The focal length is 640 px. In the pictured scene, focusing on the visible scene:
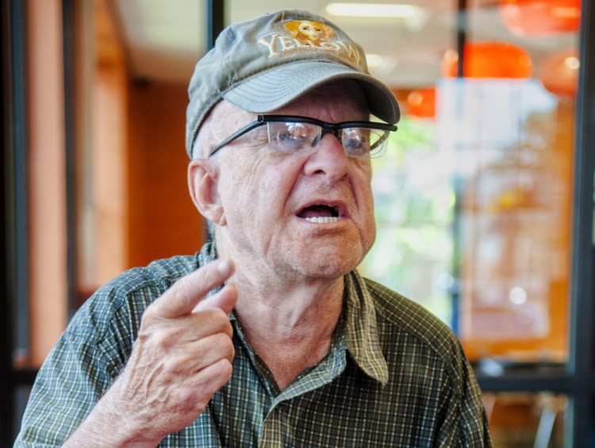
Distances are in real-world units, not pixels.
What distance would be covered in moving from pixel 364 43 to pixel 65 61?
4242 mm

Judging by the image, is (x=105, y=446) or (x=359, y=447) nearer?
(x=105, y=446)

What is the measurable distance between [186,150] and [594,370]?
6.41 ft

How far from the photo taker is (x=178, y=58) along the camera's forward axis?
7.05m

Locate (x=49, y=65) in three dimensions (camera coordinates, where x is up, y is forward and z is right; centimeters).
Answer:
(64, 256, -99)

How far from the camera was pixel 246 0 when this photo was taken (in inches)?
187

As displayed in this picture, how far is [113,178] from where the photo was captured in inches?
264

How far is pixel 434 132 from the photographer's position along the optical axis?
6750 mm

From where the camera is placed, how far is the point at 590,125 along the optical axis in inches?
93.7

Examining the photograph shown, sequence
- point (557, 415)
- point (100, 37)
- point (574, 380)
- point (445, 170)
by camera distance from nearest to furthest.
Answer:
point (574, 380) → point (557, 415) → point (100, 37) → point (445, 170)

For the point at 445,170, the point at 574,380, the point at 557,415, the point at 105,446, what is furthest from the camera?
the point at 445,170

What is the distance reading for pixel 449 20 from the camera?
5926 mm

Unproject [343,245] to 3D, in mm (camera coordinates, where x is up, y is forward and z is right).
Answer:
(-36, 1065, 76)

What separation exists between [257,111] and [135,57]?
6.43 metres

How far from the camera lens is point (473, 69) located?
465 centimetres

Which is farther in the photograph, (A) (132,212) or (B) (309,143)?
(A) (132,212)

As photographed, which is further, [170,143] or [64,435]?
[170,143]

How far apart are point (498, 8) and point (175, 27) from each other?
290 cm

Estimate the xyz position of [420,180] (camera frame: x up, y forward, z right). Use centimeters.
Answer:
(47, 688, 133)

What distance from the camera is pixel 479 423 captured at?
47.6 inches

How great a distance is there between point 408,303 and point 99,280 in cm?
521

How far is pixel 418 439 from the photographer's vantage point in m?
1.19

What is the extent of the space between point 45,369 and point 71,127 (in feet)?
6.87
